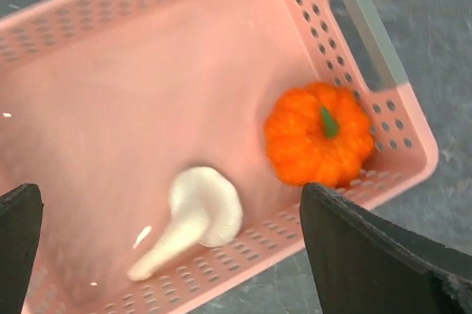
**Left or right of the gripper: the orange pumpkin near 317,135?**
Right

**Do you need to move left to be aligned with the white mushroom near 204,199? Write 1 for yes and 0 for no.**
0

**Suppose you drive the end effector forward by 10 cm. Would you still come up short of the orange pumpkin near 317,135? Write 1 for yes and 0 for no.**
1

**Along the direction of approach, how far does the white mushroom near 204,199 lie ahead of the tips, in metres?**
0.103 m

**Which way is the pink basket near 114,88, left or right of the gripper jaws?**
Left

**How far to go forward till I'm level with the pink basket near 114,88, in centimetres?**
17.8 cm

